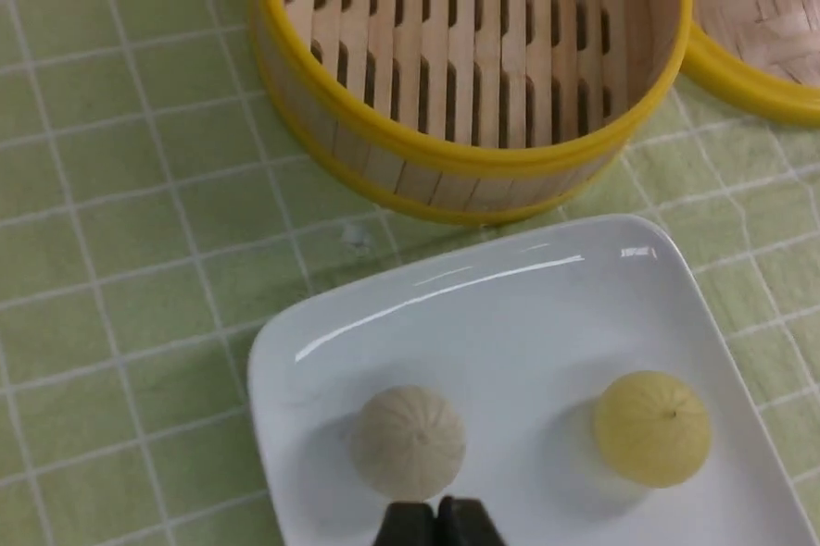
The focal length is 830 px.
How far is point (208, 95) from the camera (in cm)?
43.1
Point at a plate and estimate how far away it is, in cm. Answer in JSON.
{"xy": [503, 286], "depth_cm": 42.8}
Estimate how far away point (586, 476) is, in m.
0.41
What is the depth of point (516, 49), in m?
0.44
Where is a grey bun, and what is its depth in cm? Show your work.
Position in the image: (408, 442)
Edge pixels: (366, 402), (449, 484)
Span in the image = sqrt((449 - 366)**2 + (484 - 402)**2) = 117 px
True span ~ 5.2 cm
Depth = focal length * true span / span in the image = 830 * 5.2 / 117 = 36.9 cm
